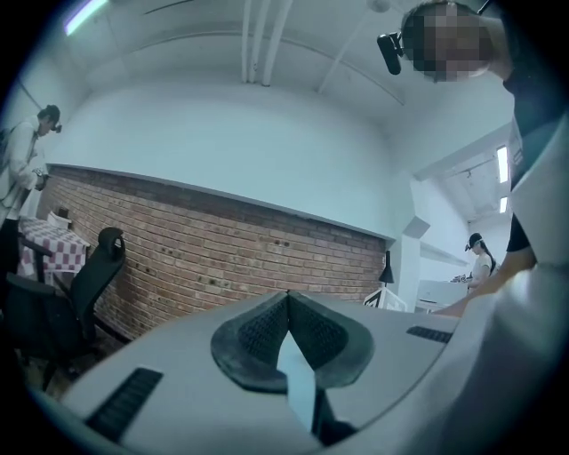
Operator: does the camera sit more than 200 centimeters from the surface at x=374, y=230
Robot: no
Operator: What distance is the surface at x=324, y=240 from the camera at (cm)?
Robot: Looks like 106.0 centimeters.
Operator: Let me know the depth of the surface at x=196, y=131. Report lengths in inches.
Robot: 31.9 inches or so.
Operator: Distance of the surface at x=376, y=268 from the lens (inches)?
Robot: Estimated at 45.2 inches.
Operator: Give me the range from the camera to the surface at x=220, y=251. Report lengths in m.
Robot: Depth: 0.847 meters.
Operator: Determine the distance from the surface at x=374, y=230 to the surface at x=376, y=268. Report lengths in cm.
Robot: roughly 41.7 centimeters
